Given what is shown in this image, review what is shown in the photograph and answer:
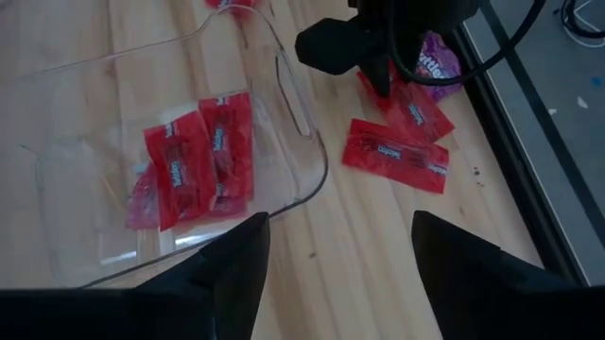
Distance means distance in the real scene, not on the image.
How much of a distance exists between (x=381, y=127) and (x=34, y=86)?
367mm

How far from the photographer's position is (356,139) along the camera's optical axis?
0.33 metres

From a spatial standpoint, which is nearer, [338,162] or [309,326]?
[309,326]

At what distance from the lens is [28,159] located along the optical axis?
295mm

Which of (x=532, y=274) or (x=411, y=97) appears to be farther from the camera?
(x=411, y=97)

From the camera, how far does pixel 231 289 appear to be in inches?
2.72

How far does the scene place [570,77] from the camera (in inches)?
60.50

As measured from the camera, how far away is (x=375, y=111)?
345 mm

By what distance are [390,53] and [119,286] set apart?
31.7 cm

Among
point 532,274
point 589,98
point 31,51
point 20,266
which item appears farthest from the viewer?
point 589,98

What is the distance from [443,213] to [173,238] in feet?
0.88

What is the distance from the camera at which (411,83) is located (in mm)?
340

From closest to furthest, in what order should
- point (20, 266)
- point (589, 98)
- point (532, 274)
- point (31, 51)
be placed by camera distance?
1. point (532, 274)
2. point (20, 266)
3. point (31, 51)
4. point (589, 98)

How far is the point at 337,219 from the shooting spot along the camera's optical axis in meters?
0.31

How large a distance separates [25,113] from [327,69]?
0.31 m

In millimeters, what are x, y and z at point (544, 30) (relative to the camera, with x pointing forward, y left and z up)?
(1634, -1291, 758)

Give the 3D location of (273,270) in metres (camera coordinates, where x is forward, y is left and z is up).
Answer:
(0.286, 0.027, -0.091)

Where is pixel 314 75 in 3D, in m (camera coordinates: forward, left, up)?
(0.352, -0.013, 0.111)

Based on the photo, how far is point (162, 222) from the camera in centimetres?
28.5

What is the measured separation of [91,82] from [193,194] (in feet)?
0.57

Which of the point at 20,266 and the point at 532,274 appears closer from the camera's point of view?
the point at 532,274

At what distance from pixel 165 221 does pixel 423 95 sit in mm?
296

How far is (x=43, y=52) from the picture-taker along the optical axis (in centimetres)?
33.0
